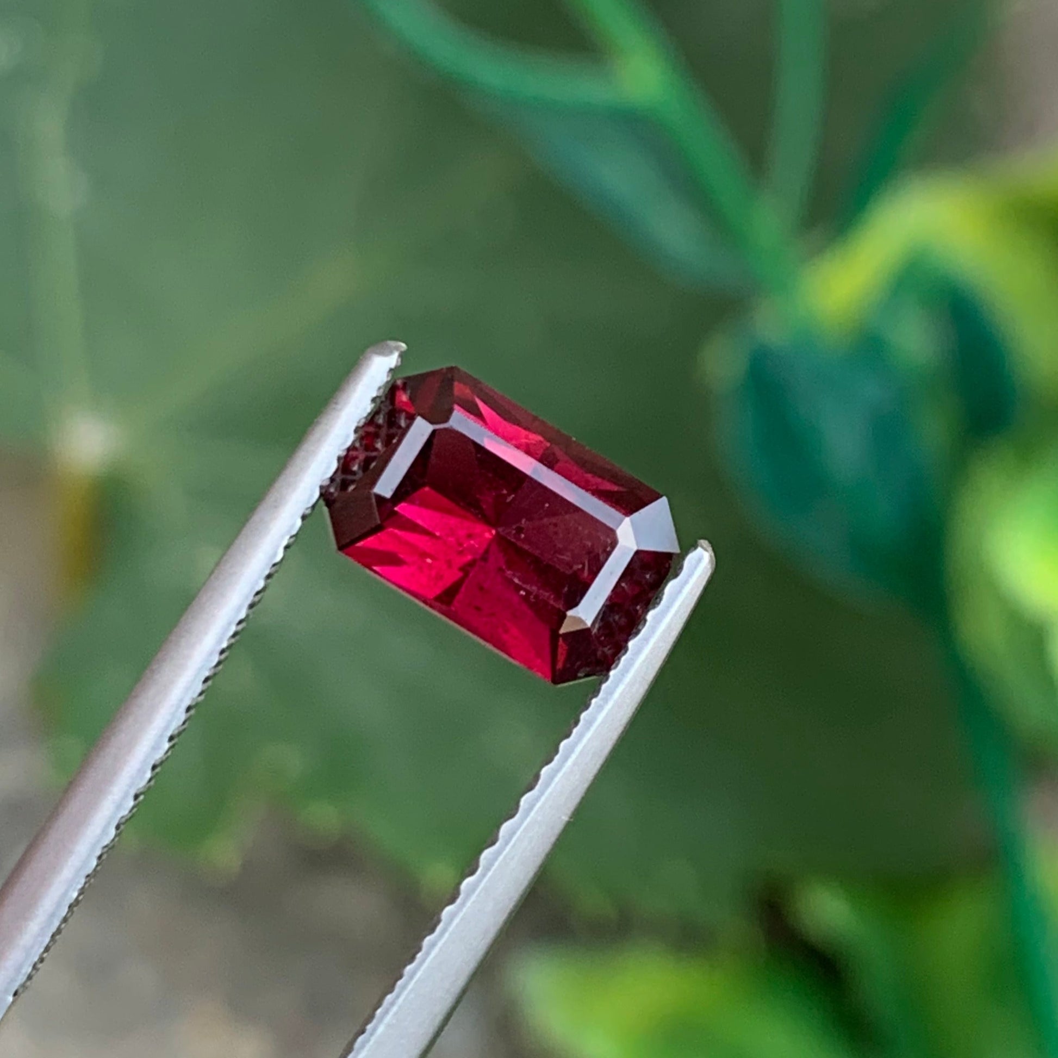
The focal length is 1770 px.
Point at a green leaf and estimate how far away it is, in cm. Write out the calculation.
Position in the image: (835, 462)
Endpoints: (746, 333), (930, 607)
Size in pixels = sqrt((930 - 746)**2 + (607 - 333)**2) = 330 px
Real size ~ 2.2 cm
Depth = focal length * real size / size in pixels = 1770 * 2.2 / 330 = 11.8 cm
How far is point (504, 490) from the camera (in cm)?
8.4
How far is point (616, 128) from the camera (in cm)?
11.7
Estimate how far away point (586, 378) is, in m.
0.145
